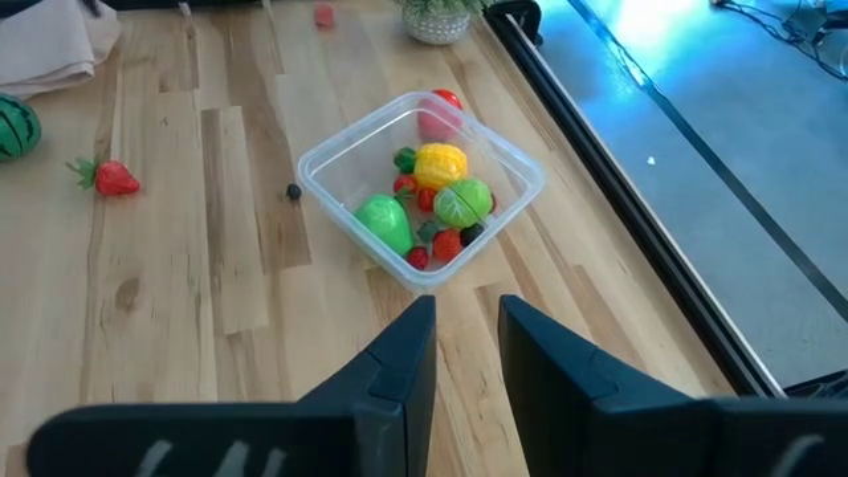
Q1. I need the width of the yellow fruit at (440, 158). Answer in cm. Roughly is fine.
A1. 5 cm.

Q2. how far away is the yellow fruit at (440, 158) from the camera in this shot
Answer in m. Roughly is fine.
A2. 0.41 m.

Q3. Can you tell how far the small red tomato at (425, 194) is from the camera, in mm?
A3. 418 mm.

